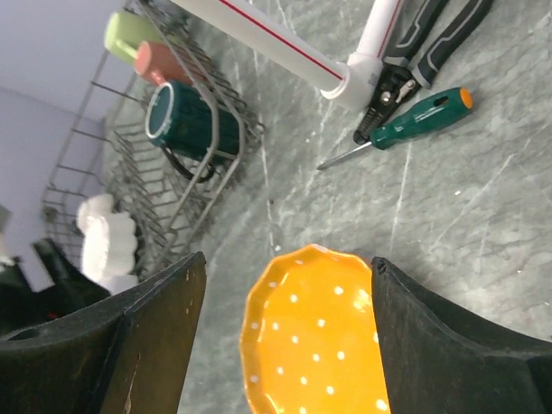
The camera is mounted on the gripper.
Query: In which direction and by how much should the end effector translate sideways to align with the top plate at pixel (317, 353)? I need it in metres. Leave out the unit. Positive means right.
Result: +0.020
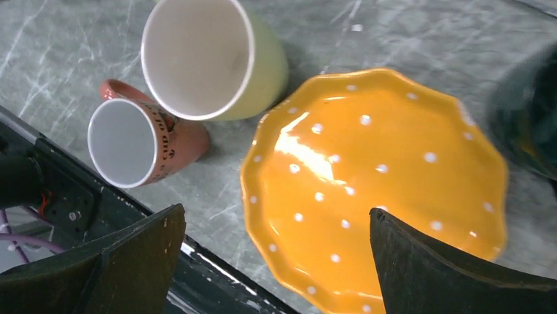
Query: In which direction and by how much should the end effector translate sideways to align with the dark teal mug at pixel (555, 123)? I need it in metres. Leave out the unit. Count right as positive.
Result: +0.196
